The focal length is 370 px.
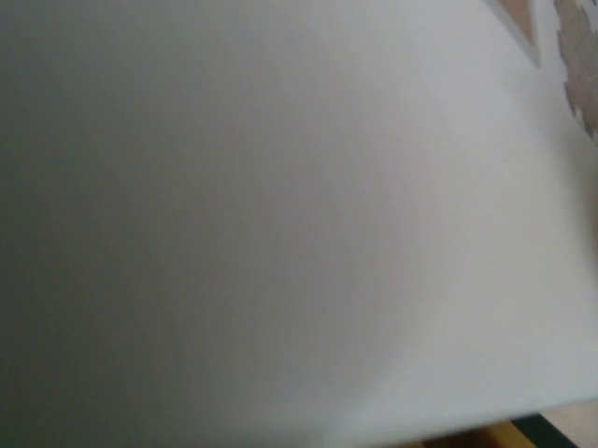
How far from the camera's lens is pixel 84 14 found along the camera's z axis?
3.5 cm

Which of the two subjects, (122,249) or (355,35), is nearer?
(122,249)

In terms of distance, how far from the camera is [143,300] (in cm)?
3.6

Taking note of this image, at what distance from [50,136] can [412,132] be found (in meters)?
0.050

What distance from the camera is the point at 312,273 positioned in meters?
0.045

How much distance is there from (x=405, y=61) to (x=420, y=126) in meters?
0.011

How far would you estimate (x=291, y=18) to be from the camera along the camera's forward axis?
4.9 cm

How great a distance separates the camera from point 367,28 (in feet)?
0.189

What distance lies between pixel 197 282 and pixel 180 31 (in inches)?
1.10

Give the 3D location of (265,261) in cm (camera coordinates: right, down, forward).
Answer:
(-0.3, 0.5, 4.2)

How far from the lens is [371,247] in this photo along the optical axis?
5.1 cm

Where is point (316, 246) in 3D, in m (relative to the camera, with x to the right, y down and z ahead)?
(0.003, 0.003, 0.046)

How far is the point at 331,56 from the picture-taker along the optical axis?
52 millimetres

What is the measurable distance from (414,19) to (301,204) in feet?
0.147

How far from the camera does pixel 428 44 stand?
6.6 centimetres

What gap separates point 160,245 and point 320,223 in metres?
0.020

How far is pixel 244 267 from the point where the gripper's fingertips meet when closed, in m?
0.061

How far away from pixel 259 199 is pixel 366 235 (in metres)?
0.017

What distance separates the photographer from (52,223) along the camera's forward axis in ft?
0.106

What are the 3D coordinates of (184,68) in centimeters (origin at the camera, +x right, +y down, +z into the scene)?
(-1.2, -1.7, 4.0)

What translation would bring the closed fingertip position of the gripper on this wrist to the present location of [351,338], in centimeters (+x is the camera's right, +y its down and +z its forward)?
(0.6, -1.9, -4.7)
